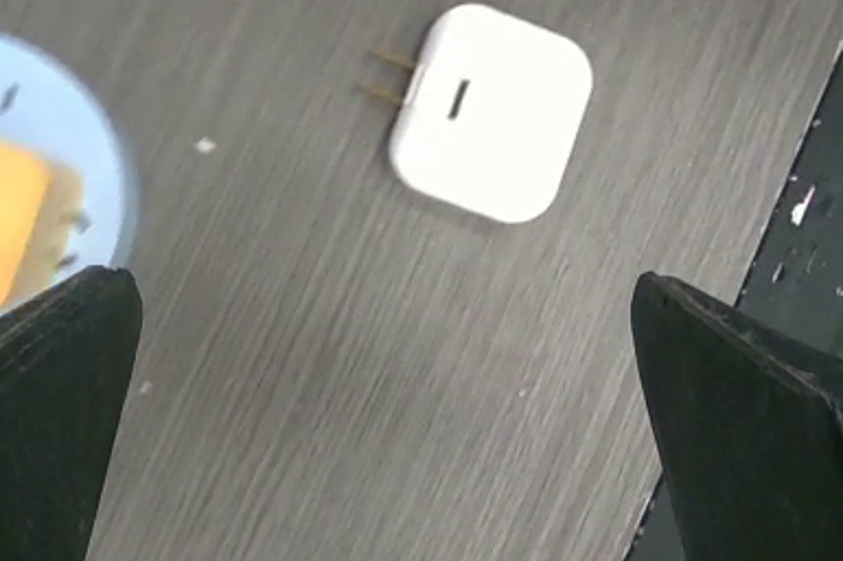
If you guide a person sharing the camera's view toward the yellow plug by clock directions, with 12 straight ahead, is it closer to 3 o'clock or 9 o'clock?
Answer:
9 o'clock
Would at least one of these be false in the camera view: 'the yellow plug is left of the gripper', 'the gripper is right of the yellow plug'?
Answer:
No
